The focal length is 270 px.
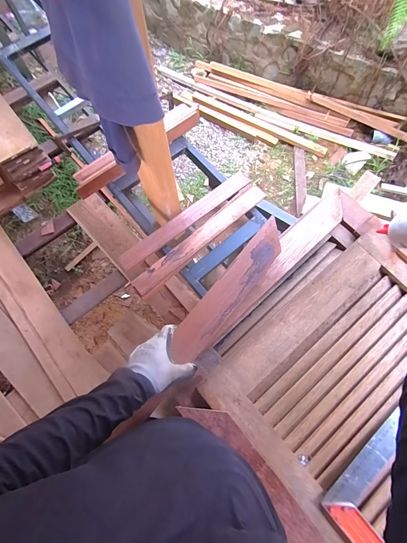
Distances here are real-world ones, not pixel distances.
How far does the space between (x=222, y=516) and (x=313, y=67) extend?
2.937m

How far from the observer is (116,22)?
0.401 meters

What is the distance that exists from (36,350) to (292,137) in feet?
8.297

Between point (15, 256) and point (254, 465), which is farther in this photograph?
point (15, 256)

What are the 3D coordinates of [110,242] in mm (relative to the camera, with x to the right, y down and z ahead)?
(-507, -160, 1478)

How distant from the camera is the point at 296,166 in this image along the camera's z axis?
236.7 cm

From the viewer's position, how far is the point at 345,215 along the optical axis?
644mm

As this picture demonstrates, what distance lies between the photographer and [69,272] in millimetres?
2164

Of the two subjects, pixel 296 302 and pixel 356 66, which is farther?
pixel 356 66

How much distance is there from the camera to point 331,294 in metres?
0.539

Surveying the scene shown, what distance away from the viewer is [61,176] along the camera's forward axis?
2322 mm

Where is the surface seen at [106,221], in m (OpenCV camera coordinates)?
(-0.531, -0.271, 1.475)

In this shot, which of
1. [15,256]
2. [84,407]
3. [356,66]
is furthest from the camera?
[356,66]

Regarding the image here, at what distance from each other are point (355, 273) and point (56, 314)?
1.290 metres

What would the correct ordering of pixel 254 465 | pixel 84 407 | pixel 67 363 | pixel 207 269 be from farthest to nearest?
pixel 67 363 → pixel 207 269 → pixel 254 465 → pixel 84 407

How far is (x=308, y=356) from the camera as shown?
51.8cm

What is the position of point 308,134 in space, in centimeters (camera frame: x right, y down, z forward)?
(93.7, -122.5, 242.2)

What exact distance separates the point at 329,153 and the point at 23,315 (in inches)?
101.48

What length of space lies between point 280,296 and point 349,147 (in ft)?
7.682

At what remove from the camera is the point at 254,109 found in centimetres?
247.5

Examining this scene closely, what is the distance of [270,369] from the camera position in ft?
1.639

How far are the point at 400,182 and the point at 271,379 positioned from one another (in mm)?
2427

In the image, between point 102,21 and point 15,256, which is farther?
point 15,256
